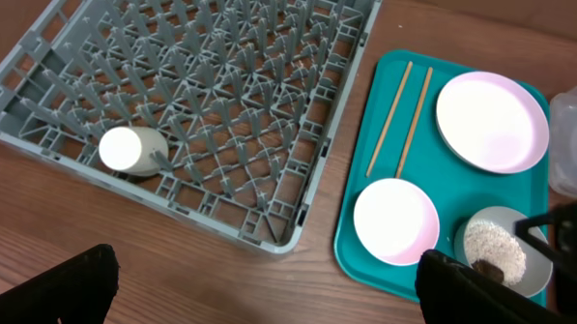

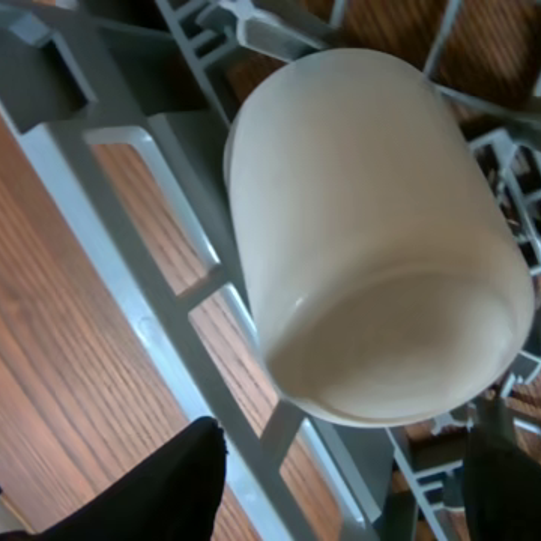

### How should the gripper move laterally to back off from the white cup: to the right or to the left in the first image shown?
Right

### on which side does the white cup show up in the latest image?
Right

